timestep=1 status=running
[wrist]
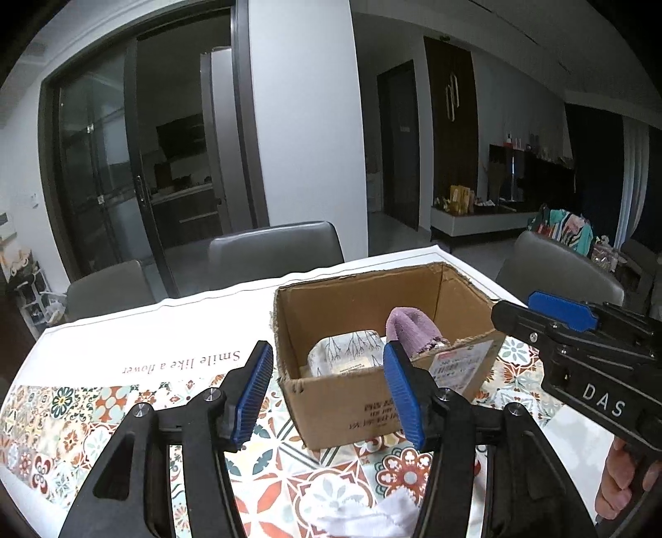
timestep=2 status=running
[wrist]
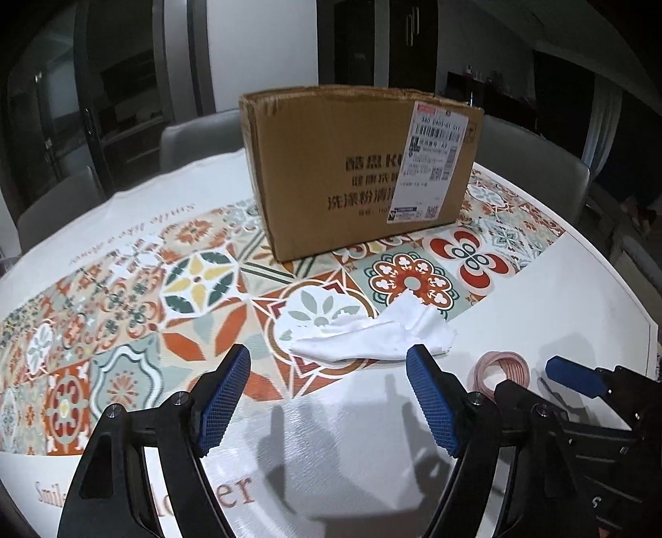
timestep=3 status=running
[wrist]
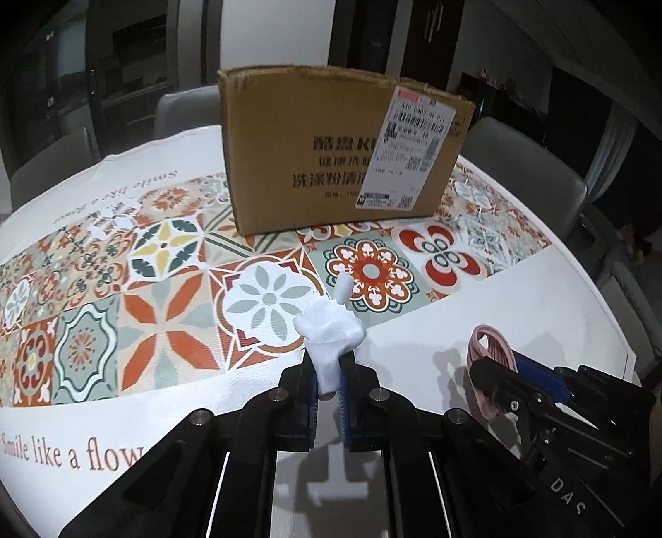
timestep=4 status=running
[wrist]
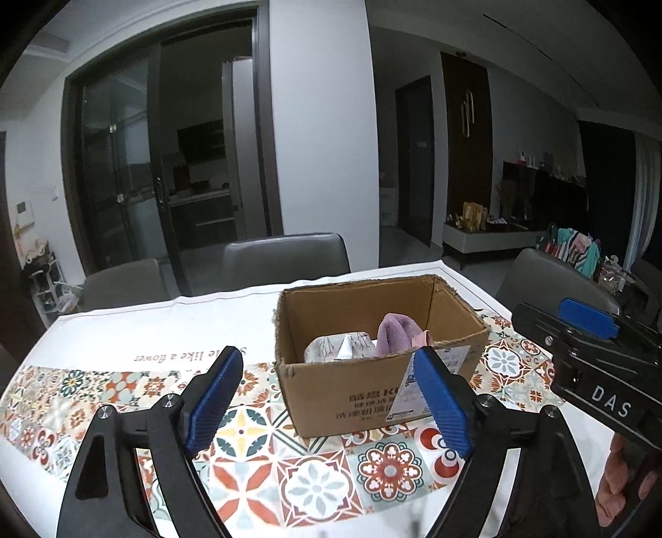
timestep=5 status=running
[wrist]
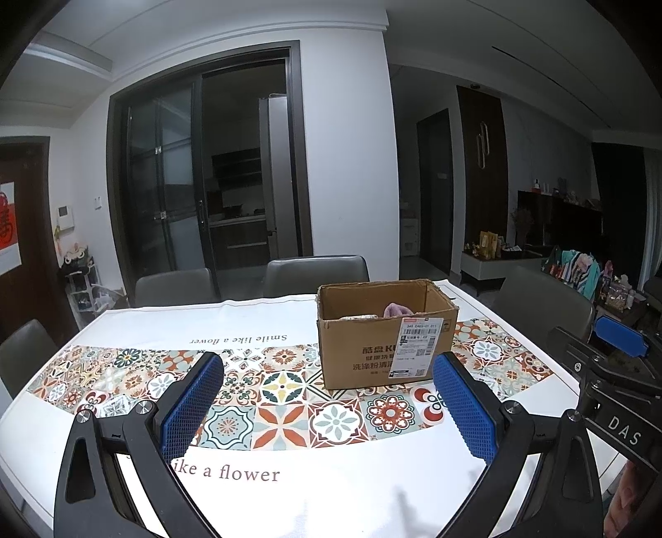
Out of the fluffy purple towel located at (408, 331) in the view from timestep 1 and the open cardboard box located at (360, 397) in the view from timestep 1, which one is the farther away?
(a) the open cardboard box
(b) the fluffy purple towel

b

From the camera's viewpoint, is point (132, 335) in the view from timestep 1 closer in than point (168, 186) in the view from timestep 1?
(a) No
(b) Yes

b

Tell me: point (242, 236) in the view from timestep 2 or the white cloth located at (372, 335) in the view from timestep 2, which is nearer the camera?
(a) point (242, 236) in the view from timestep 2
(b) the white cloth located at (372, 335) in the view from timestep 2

b

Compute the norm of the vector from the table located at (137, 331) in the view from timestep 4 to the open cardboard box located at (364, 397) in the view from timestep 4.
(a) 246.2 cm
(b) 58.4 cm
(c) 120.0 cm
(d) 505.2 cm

b

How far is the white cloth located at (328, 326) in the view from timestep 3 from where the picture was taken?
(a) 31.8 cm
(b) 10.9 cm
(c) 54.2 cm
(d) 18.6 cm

b

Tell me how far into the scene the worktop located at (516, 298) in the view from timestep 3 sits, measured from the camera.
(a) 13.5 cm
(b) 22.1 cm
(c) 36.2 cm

b

